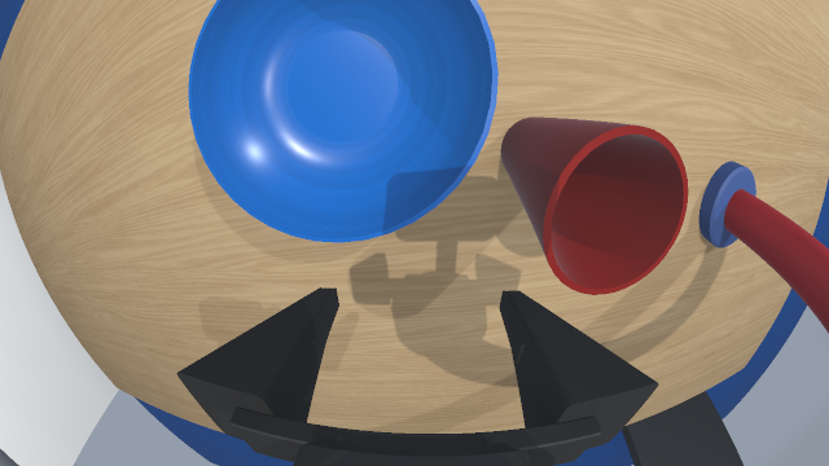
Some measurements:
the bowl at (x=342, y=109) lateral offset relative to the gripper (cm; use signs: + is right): -5.2
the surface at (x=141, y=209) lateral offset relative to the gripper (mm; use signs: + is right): -301
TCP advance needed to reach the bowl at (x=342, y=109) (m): 0.101
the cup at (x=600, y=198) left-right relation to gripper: right
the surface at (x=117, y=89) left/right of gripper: left
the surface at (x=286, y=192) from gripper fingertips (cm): 12.4
